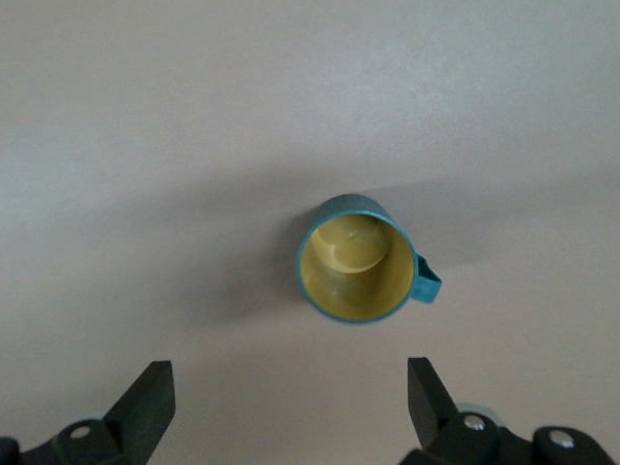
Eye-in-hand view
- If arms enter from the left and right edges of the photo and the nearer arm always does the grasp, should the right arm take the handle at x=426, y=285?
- Yes
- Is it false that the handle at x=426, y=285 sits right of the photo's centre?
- No
